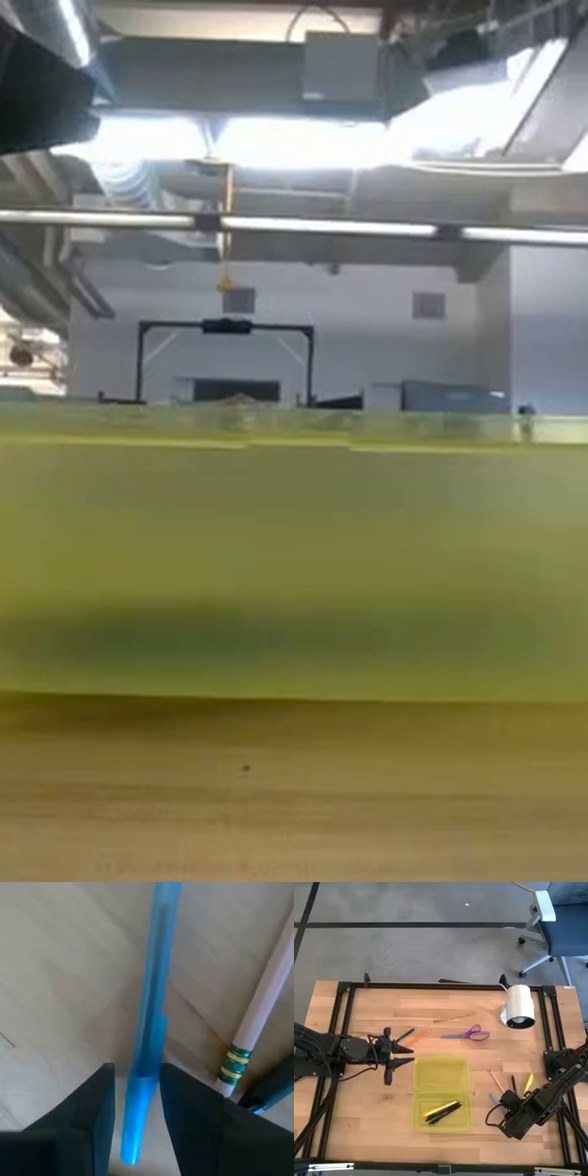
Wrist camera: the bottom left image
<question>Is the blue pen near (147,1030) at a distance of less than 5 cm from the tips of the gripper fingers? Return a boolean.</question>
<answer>True</answer>
